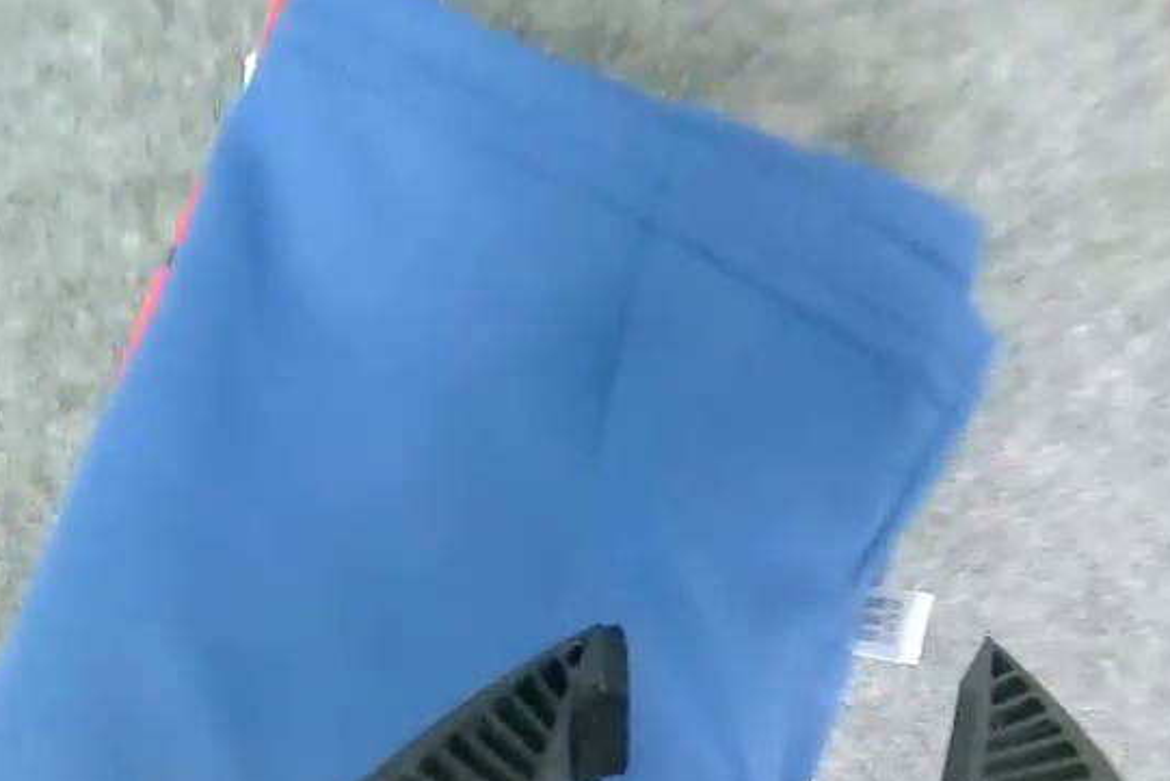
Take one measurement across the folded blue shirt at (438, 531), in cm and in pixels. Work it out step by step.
True size ≈ 13.8 cm
Edges: (114, 393), (838, 702)
Apparent size = √((838 − 114)² + (702 − 393)²) = 787 px
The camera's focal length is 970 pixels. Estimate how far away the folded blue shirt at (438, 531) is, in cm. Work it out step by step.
Distance from the camera = focal length × true size / apparent size = 970 × 13.8 / 787 = 17.0 cm
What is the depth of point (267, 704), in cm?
16.7
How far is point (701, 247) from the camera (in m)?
0.173
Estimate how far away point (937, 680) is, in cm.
25.4
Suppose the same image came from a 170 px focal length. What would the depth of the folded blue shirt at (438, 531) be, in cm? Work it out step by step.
Distance from the camera = focal length × true size / apparent size = 170 × 13.8 / 787 = 3.0 cm
